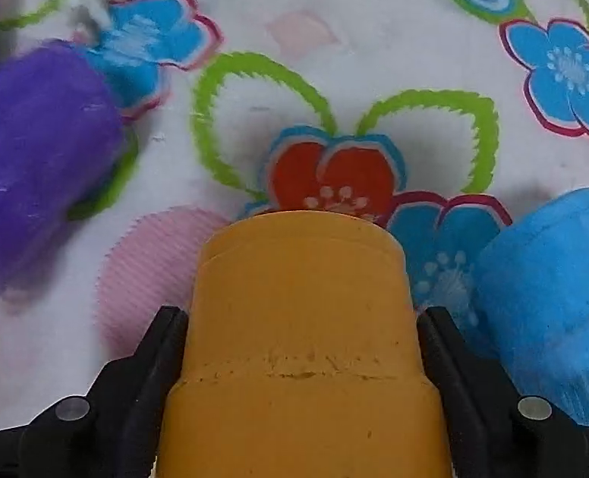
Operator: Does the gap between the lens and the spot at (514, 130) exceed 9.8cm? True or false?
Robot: True
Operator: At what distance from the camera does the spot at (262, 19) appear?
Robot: Roughly 20.4cm
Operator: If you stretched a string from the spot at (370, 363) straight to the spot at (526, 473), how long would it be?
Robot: Roughly 3.5cm
